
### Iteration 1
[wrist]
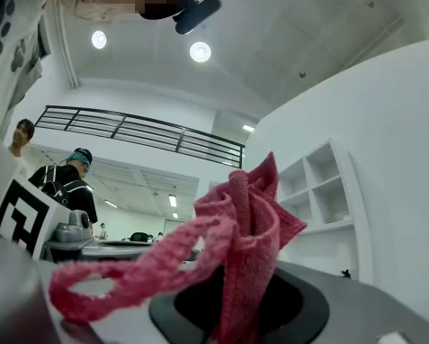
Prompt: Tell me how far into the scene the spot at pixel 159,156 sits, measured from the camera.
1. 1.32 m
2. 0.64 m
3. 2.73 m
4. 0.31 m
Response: 3

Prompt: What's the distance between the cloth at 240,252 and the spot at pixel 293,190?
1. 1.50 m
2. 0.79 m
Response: 1


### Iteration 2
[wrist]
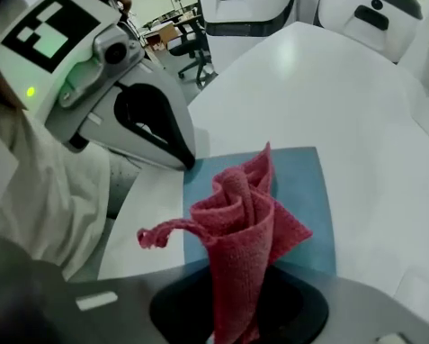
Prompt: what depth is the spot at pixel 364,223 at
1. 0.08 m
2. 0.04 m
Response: 1

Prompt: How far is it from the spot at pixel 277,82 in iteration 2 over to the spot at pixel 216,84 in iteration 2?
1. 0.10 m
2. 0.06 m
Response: 1

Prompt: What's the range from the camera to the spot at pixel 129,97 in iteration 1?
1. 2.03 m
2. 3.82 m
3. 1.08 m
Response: 2

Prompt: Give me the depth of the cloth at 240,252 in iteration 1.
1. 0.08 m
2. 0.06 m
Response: 2

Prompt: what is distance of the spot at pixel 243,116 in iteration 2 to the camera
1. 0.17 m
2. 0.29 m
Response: 1

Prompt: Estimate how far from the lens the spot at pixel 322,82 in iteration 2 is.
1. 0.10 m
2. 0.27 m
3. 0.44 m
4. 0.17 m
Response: 4

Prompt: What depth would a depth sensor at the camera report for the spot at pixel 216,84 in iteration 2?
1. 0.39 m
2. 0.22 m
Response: 2

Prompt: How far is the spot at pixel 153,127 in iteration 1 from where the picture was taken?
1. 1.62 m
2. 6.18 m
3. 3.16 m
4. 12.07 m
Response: 3

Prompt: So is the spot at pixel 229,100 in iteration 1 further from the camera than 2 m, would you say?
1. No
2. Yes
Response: 2

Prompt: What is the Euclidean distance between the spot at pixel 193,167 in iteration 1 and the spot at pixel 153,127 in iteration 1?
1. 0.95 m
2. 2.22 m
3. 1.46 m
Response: 3

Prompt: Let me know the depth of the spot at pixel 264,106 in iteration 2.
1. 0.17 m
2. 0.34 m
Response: 1

